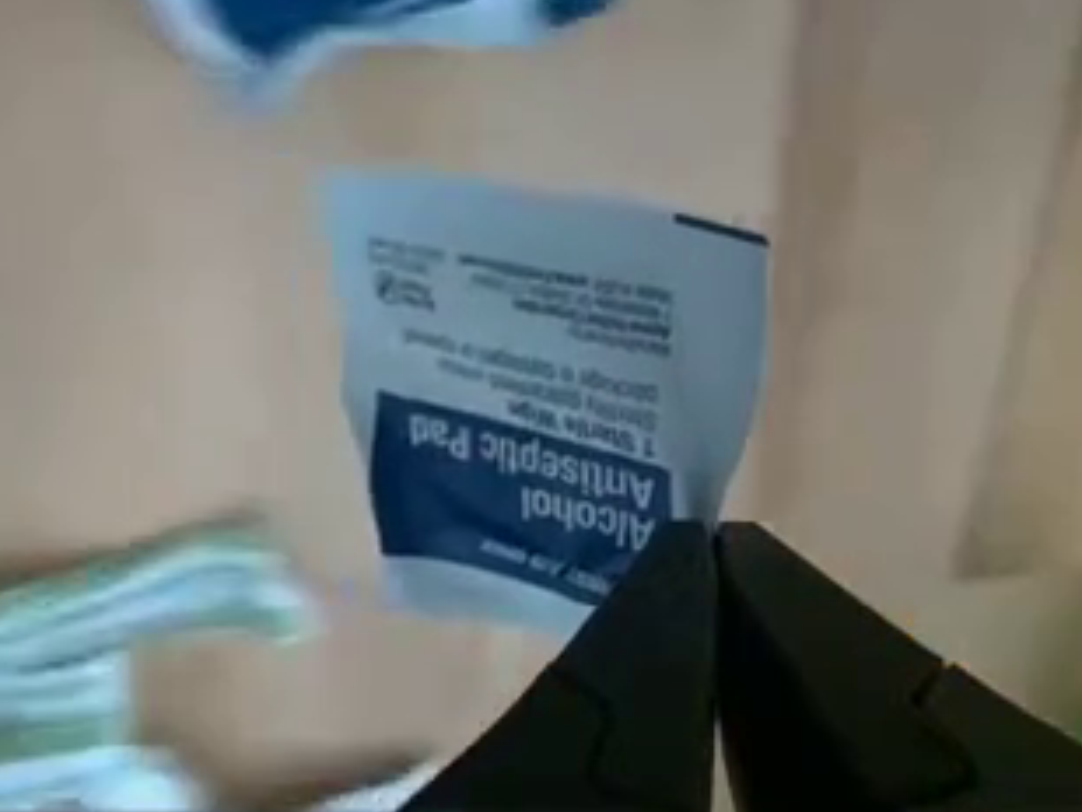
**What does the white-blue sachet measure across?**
Approx. 1.5 in

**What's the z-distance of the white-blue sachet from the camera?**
Approx. 4.0 in

